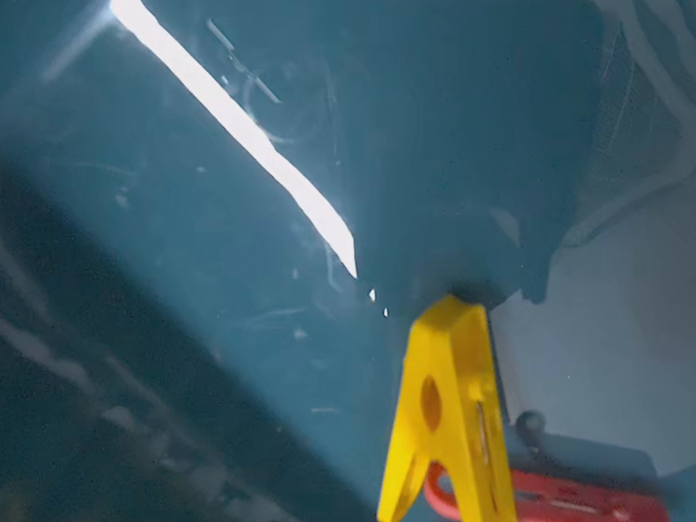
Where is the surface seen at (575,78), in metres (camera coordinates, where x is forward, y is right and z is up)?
(0.089, 0.035, 0.026)

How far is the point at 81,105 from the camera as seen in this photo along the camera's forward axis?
0.351 feet

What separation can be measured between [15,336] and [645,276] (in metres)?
0.12

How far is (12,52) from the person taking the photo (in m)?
0.10

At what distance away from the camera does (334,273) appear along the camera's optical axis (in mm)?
117

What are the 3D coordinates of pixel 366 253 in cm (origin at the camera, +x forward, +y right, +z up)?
(11.3, 0.4, 0.1)

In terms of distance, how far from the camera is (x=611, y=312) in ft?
0.36

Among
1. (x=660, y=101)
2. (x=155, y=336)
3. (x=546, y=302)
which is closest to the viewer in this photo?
(x=660, y=101)

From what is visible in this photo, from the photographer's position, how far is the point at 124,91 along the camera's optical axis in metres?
0.10

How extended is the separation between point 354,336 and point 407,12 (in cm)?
6.0

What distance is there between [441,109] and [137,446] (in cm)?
9.8

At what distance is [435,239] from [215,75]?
1.75 inches

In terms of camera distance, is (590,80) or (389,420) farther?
(389,420)

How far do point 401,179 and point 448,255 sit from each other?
0.055 ft

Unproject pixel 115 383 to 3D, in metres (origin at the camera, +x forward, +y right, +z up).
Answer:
(0.140, -0.048, -0.024)

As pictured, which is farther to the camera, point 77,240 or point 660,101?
point 77,240

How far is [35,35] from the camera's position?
102mm

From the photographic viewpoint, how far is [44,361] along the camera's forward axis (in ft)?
0.44

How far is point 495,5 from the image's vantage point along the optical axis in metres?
0.09

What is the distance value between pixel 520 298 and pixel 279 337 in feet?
0.16

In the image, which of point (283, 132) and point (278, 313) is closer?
point (283, 132)

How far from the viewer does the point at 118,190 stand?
115 millimetres

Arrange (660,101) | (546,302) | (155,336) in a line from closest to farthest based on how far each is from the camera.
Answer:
(660,101) < (546,302) < (155,336)
